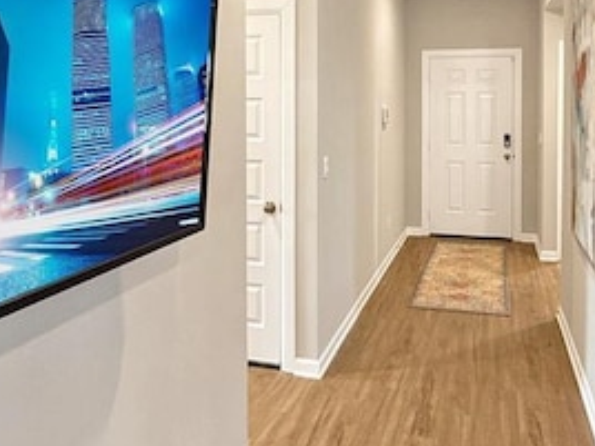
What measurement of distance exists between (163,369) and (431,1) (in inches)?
240

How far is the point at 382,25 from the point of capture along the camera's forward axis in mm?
5761

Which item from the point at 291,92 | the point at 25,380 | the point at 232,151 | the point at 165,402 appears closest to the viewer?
the point at 25,380

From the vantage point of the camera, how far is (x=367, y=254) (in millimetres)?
5273

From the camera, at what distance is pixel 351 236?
4627 millimetres

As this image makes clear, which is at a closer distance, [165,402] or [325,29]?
[165,402]

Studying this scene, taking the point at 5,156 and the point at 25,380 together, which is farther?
the point at 25,380

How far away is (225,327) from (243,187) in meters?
0.48

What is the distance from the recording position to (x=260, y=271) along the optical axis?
151 inches

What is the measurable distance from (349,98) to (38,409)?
332cm

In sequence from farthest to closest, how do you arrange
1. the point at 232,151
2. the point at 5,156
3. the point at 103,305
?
the point at 232,151 > the point at 103,305 > the point at 5,156

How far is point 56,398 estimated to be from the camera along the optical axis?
151 centimetres

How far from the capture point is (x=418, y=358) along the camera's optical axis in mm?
4091

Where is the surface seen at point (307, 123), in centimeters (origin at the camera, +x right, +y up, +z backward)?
(5, 50, -363)

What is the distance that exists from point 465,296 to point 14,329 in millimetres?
4350

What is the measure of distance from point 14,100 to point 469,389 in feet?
9.74

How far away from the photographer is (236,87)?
2.39 metres

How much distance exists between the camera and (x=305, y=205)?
3.69 metres

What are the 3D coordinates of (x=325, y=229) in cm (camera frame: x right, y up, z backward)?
(15, -3, -391)

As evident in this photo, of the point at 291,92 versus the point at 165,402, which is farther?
the point at 291,92

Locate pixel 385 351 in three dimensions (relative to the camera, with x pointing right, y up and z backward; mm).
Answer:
(505, -733, -4208)

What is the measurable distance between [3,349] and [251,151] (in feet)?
8.20

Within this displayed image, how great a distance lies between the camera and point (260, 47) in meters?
3.63
